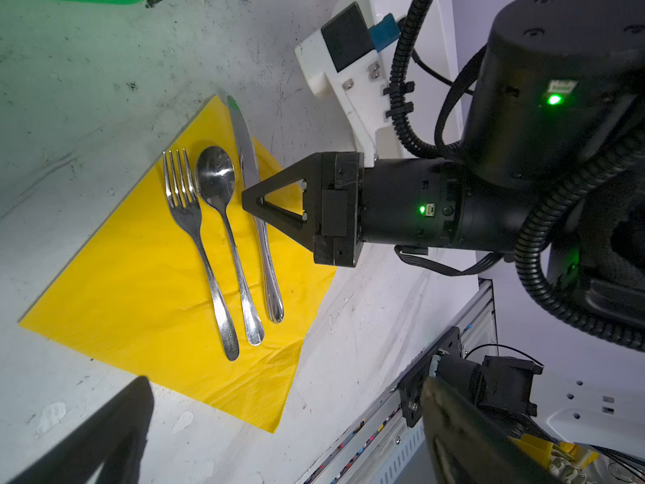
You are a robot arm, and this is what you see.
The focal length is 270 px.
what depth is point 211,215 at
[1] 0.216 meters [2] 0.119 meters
1
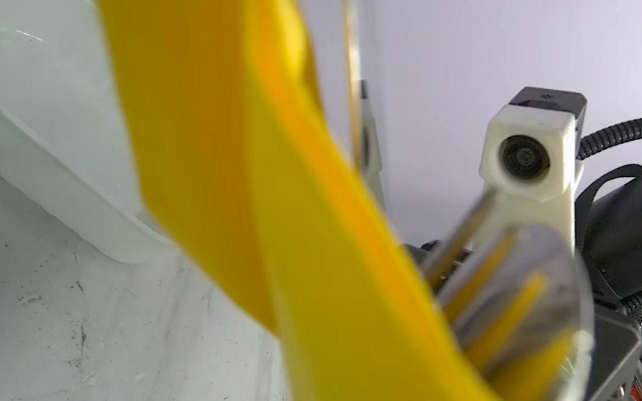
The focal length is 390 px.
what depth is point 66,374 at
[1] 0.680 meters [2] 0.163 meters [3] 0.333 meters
3
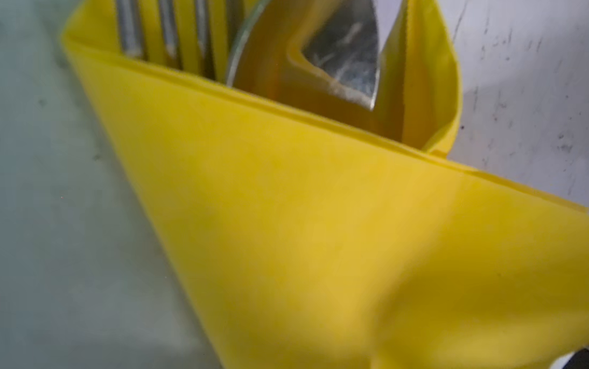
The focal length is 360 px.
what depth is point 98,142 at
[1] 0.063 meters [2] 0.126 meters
1
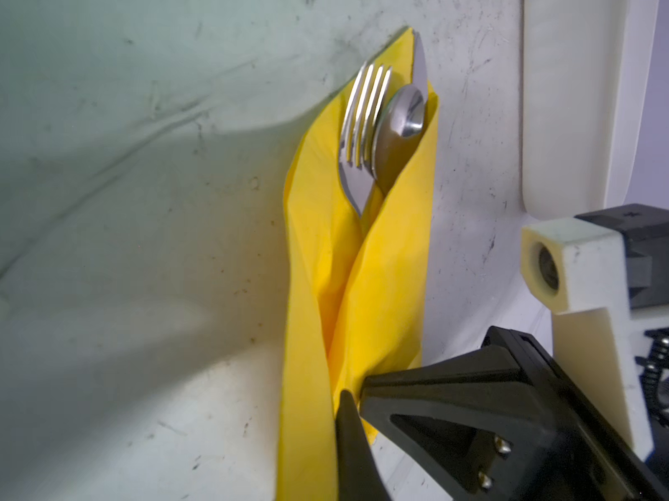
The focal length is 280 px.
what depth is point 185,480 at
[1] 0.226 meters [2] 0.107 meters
2
